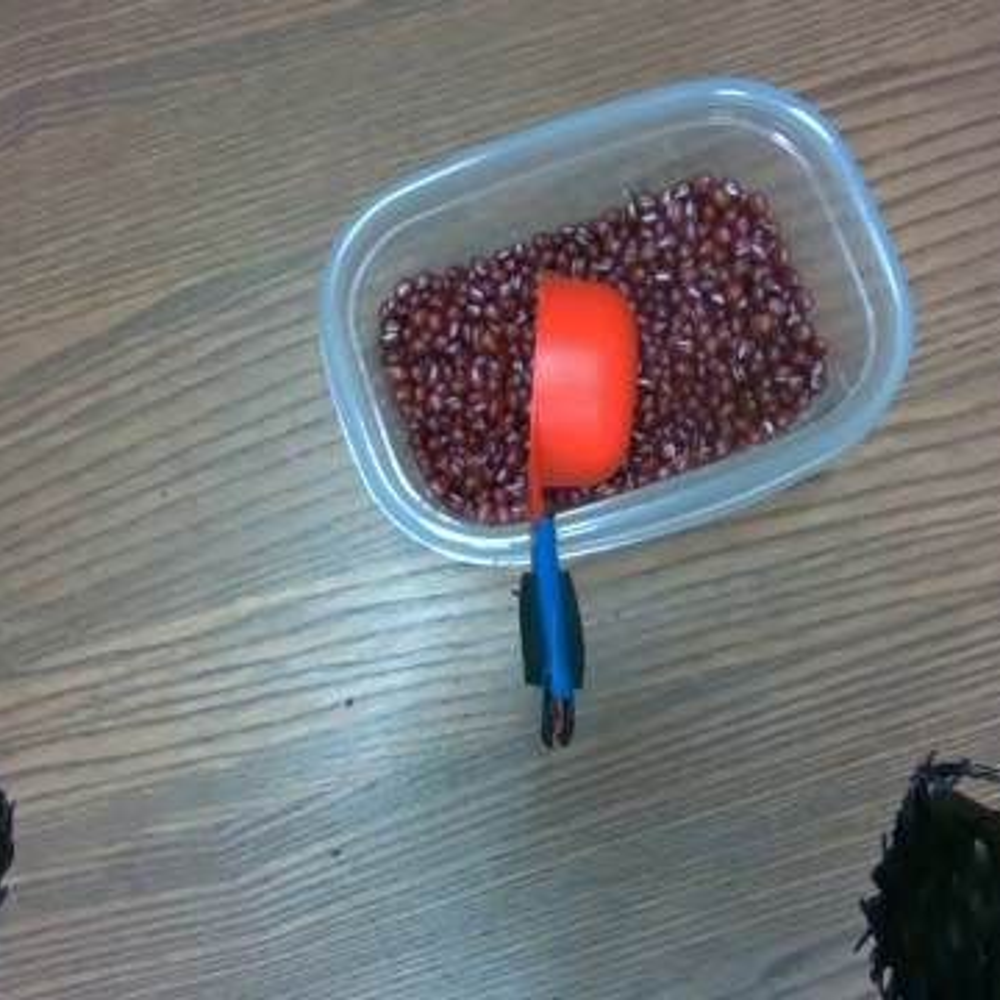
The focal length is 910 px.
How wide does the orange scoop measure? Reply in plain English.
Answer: Best guess: 2.9 centimeters.
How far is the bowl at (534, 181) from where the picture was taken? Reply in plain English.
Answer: Around 27.1 centimeters.
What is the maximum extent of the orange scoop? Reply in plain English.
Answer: Roughly 5.8 centimeters at its longest.
